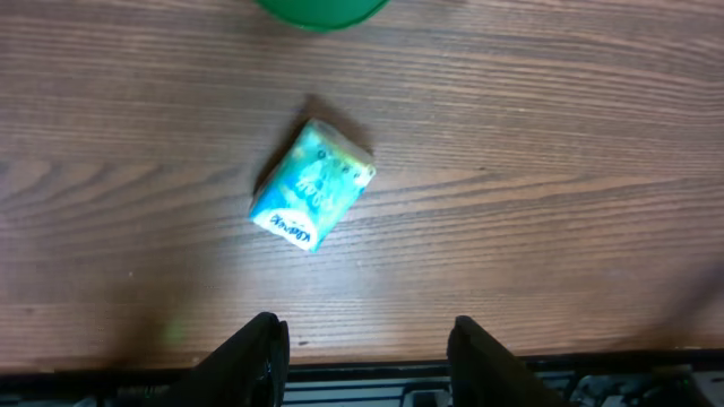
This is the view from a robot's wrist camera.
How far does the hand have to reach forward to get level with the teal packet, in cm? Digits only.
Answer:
13.5
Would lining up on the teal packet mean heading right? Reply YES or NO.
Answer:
NO
